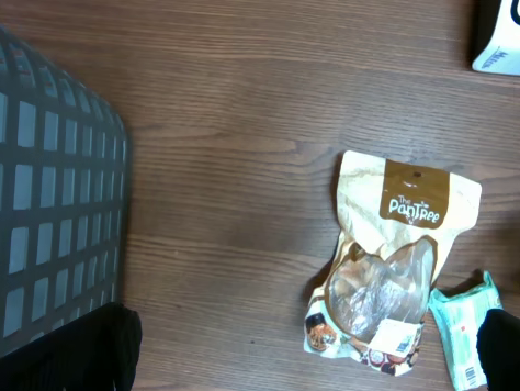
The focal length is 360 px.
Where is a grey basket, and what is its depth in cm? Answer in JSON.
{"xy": [41, 142], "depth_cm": 21.6}
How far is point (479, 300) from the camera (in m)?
0.371
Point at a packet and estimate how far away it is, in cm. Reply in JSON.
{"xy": [406, 203], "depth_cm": 34.8}
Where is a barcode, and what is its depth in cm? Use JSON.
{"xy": [470, 371], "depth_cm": 38.1}
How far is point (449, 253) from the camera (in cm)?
39.7
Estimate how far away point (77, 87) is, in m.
0.270
